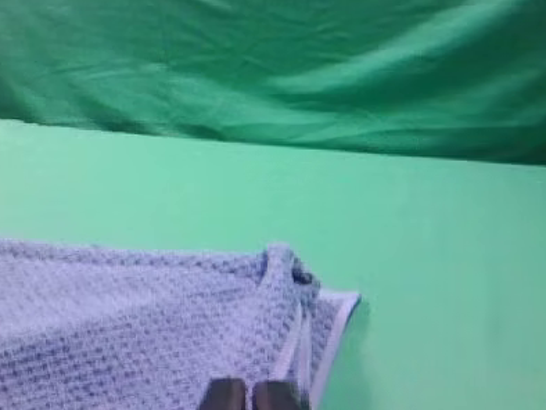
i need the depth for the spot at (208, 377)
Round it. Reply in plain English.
Approximately 35 cm.
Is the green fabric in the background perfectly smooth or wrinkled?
Wrinkled.
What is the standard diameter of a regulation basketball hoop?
18 inches, or about 46 centimetres.
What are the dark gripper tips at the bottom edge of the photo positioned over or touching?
A pale purple textured cloth.
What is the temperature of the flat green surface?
The photo cannot show that.
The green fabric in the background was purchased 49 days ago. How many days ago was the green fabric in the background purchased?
The green fabric in the background was purchased 49 days ago.
